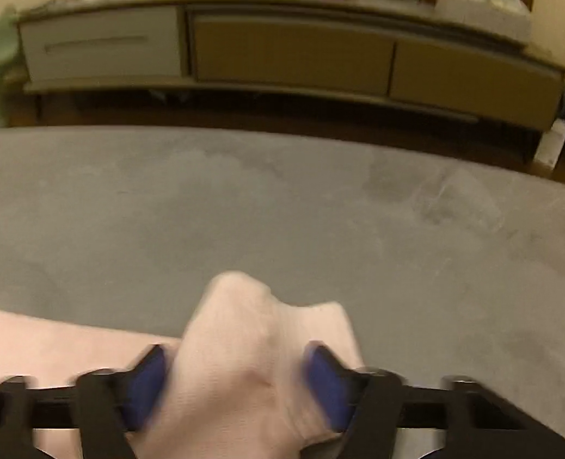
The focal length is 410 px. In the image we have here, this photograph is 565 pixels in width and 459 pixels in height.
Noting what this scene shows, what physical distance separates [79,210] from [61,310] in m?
0.086

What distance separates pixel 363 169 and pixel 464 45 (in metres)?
0.936

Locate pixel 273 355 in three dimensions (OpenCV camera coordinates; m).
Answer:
(-0.003, 0.047, 0.147)

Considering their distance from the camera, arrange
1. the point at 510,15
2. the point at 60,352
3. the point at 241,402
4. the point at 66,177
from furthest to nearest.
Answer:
the point at 510,15, the point at 66,177, the point at 60,352, the point at 241,402

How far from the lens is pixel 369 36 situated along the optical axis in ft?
3.278

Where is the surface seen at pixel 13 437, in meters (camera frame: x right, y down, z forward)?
(-0.048, 0.037, 0.054)

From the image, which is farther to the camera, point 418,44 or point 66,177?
point 418,44

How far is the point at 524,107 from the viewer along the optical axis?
3.366 ft

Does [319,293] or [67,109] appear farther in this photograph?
[67,109]

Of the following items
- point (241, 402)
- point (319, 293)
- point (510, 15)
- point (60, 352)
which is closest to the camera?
point (241, 402)

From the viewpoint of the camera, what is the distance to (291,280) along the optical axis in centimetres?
21.2

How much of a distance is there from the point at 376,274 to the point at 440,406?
0.468 feet

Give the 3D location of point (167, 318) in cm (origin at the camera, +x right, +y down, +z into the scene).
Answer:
(-5.5, 4.3, 18.8)

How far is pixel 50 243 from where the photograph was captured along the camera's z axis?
0.221 meters

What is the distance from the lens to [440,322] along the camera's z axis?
0.197 meters

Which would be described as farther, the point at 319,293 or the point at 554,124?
the point at 554,124

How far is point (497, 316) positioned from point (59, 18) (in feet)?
4.593

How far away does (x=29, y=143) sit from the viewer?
1.043 feet

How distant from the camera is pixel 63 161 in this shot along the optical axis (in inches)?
11.53

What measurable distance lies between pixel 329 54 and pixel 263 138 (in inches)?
33.56

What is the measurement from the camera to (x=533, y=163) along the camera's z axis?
1.255m

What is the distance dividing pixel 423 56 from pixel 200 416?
1.116 metres

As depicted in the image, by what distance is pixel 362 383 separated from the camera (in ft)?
0.311
